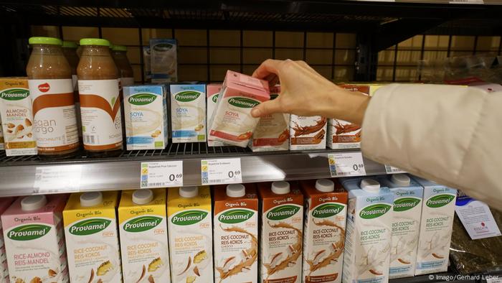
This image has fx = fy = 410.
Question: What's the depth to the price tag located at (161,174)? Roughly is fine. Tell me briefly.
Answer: 0.66 m from the camera.

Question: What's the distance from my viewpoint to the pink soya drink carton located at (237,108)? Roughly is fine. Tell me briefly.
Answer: About 0.66 m from the camera.

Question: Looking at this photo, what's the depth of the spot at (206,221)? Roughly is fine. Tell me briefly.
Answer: Close to 0.72 m.

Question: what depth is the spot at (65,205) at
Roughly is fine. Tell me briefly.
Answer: Depth: 0.70 m.

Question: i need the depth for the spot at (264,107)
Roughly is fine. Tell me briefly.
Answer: Somewhere near 0.64 m.

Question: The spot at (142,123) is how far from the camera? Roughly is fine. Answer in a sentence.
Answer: The camera is 0.70 m from the spot at (142,123).

